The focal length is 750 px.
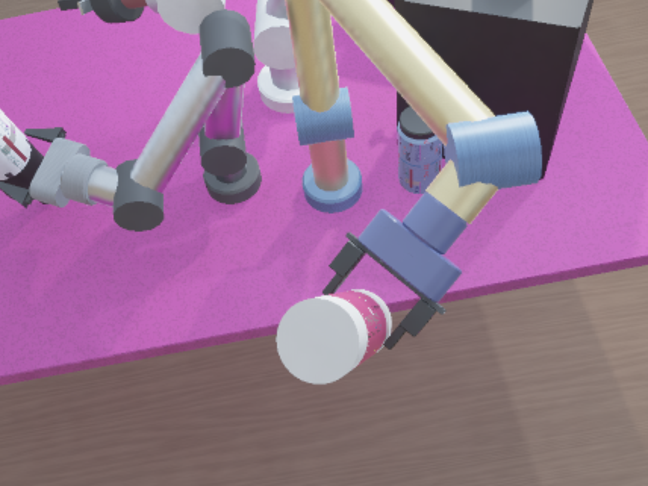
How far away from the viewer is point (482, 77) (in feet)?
3.58

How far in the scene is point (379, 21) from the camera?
837mm

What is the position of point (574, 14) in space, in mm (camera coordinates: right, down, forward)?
(324, -297, 980)

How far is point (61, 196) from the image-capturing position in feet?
3.64

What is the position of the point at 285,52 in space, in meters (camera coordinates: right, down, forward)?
(-0.066, -0.322, 1.250)

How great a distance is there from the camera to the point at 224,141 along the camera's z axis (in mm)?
1149

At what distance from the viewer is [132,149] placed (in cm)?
135.2

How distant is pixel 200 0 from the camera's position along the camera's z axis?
1.03 metres

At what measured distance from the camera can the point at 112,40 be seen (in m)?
1.53

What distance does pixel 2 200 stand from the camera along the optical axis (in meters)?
1.31

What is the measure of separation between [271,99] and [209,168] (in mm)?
231

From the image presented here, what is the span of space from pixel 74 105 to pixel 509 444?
115.9 centimetres

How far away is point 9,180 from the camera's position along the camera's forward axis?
1.14 meters

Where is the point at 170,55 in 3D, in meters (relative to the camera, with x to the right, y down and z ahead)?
(-0.310, -0.379, 1.483)
